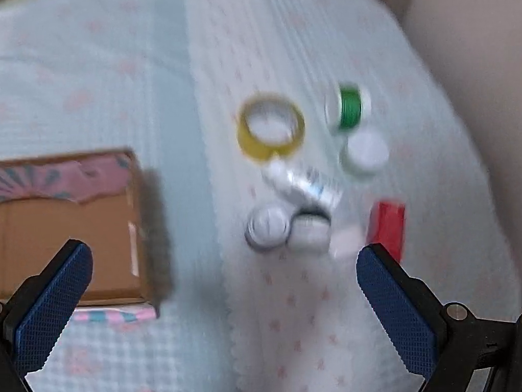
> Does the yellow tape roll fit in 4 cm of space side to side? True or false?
False
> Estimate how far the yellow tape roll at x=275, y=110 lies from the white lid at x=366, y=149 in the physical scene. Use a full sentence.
The actual distance between the white lid at x=366, y=149 and the yellow tape roll at x=275, y=110 is close to 15.2 cm.
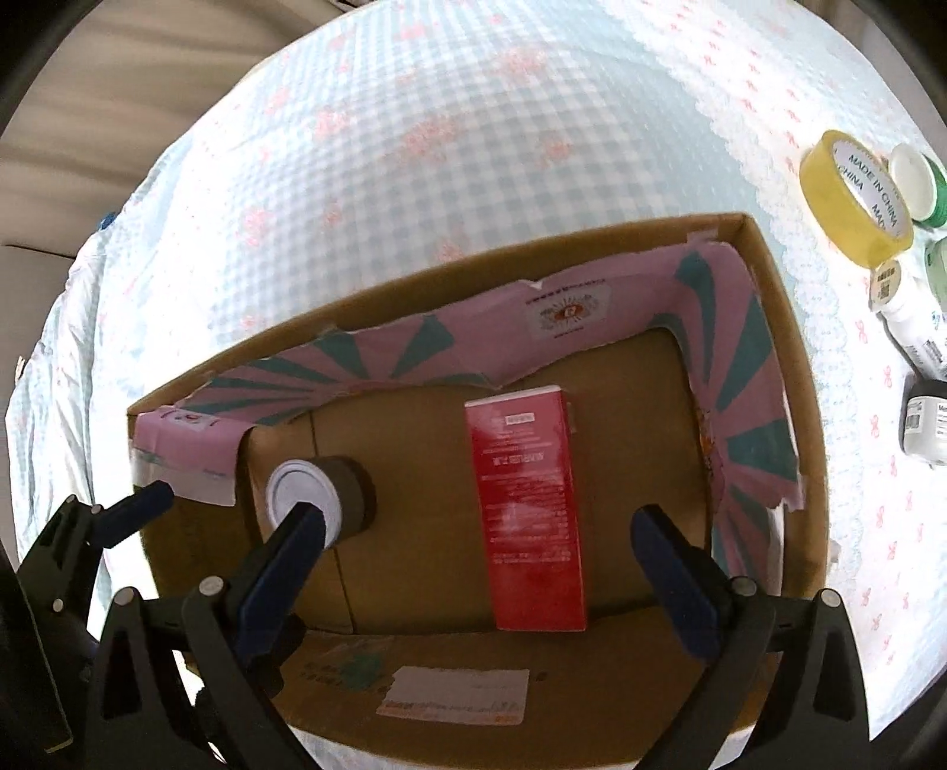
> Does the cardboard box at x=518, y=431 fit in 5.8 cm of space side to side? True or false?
True
